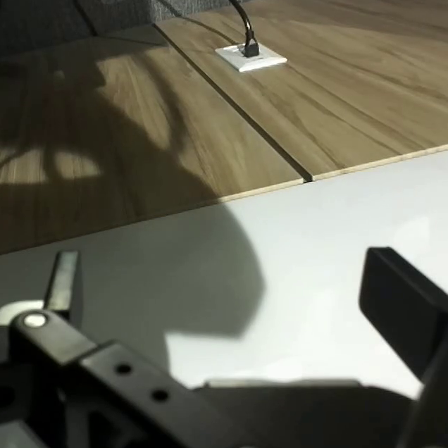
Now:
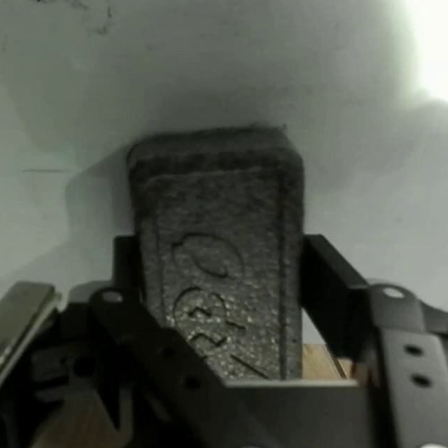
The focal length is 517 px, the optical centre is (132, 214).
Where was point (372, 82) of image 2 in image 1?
out of view
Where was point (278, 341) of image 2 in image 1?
out of view
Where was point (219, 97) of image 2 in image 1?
out of view
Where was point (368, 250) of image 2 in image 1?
out of view
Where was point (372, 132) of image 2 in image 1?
out of view
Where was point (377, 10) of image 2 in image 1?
out of view
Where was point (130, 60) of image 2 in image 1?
out of view
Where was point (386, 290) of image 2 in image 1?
on the gripper
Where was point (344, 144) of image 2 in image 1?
out of view
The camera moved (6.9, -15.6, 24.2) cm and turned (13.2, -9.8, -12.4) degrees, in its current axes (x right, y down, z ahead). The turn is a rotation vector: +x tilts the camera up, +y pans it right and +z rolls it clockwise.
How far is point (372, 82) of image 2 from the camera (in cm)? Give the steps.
Match in image 1: out of view, so can't triangulate
Estimated depth ≈ 16.1 cm
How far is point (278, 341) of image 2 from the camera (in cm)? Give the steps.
Match in image 1: out of view, so can't triangulate
Estimated depth ≈ 16.0 cm
